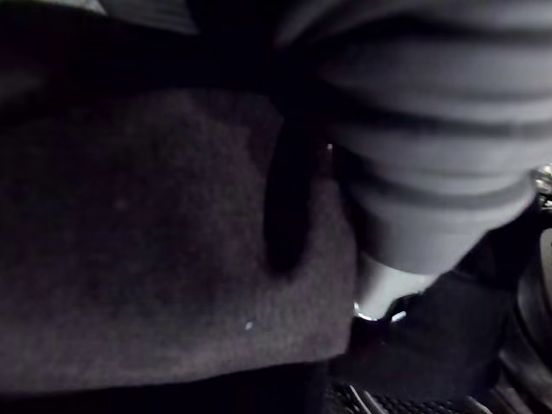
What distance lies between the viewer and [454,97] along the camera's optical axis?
0.056 metres

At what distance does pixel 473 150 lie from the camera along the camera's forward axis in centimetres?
6.0

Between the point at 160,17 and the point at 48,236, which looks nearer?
the point at 48,236

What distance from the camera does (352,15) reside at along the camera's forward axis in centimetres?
5.7

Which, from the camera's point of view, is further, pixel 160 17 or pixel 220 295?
pixel 160 17

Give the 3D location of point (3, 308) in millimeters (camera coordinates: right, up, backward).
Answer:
(-42, -16, -41)

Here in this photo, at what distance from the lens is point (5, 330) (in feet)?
0.135

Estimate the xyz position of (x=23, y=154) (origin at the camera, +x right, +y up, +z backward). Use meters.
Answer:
(-0.045, 0.009, -0.048)

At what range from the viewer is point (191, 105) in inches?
2.36

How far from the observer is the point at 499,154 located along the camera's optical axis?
2.37 inches

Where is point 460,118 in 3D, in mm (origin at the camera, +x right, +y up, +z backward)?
(41, 20, -58)

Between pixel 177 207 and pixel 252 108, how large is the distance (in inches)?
1.11

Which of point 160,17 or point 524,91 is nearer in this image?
point 524,91

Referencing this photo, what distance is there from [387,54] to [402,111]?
0.042ft

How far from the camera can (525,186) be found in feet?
0.230

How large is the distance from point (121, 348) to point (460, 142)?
0.086 m

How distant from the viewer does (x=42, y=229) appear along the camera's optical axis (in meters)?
0.046

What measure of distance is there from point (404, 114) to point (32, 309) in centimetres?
8.2

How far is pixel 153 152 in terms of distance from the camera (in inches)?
2.37

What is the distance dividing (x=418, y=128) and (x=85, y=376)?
0.086 metres

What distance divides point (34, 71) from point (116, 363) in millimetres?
75
